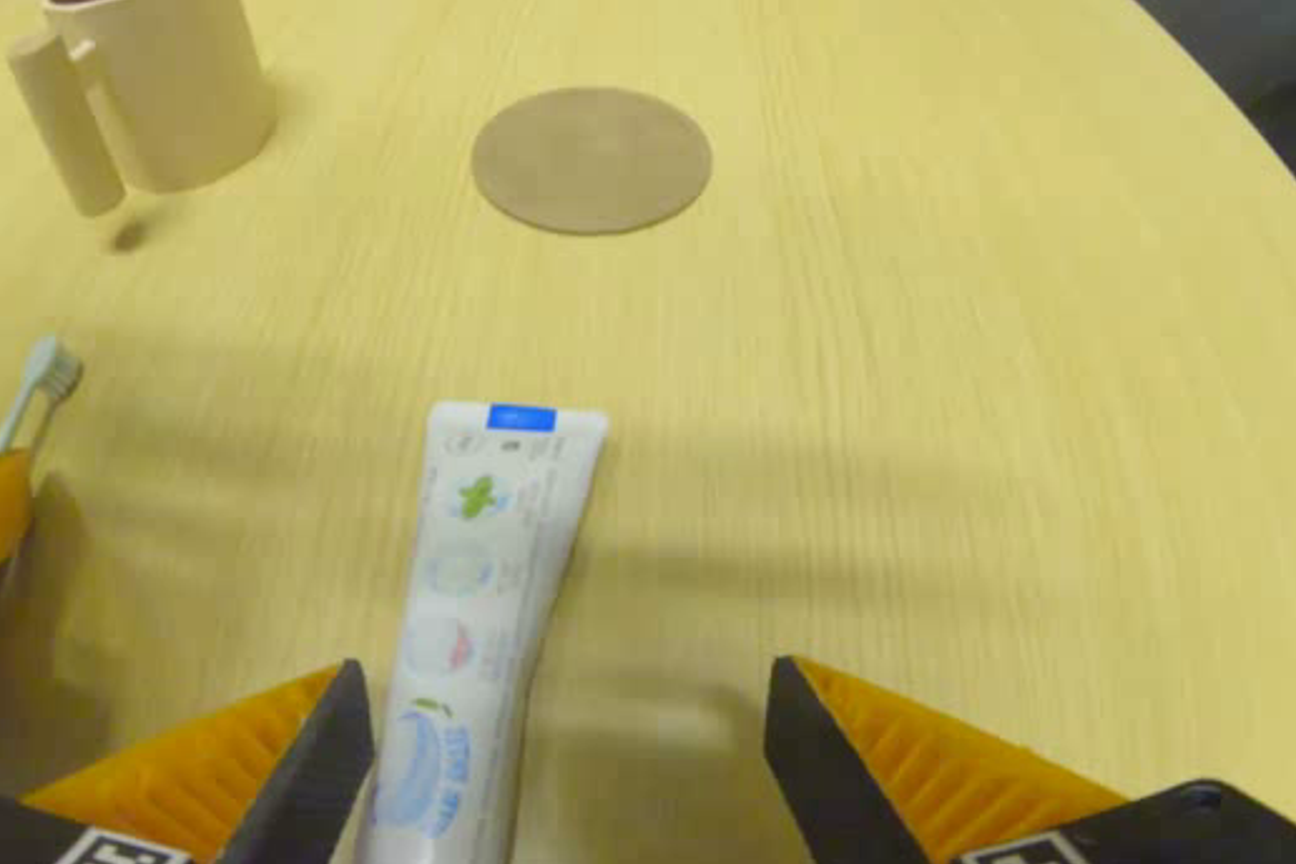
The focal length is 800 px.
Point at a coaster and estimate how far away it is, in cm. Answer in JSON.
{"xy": [594, 159], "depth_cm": 30.2}
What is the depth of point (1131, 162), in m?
0.318
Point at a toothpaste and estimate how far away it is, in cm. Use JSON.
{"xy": [473, 649], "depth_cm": 16.6}
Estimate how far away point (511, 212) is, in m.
0.282
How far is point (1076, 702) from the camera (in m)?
0.164
